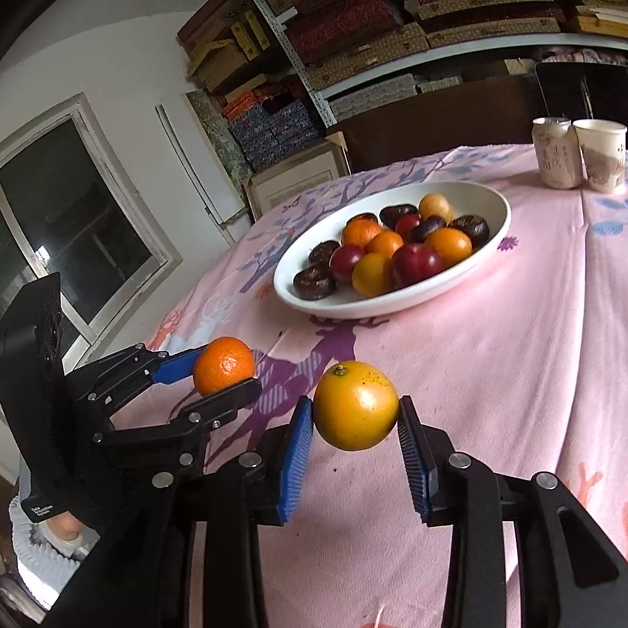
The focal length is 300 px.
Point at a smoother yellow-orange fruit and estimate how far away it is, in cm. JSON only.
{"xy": [355, 405], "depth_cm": 10.8}
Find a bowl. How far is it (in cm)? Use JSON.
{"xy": [420, 293], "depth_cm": 20.0}
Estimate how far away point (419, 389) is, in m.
0.18
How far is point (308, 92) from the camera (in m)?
1.00
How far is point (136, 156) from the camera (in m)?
0.95
